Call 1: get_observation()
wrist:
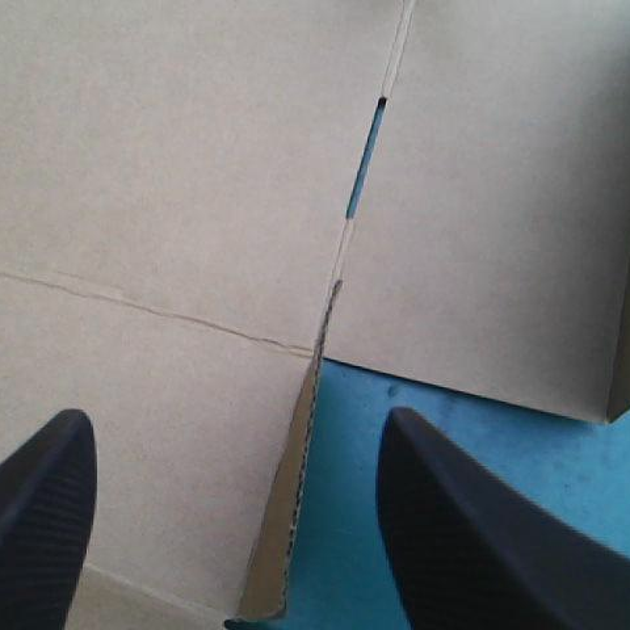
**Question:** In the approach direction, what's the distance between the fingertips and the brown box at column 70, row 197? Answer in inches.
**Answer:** 7.8

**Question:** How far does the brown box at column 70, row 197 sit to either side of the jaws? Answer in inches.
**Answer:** 3.0 to the left

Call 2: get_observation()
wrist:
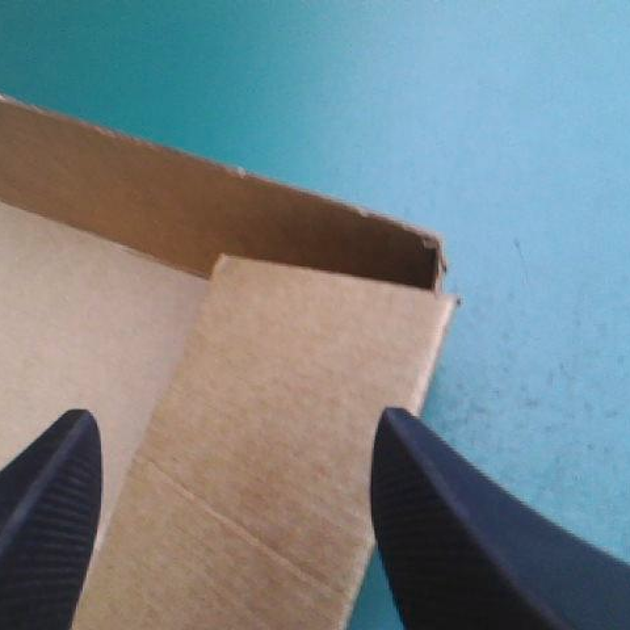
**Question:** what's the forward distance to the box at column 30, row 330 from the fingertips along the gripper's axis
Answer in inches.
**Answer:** 8.2

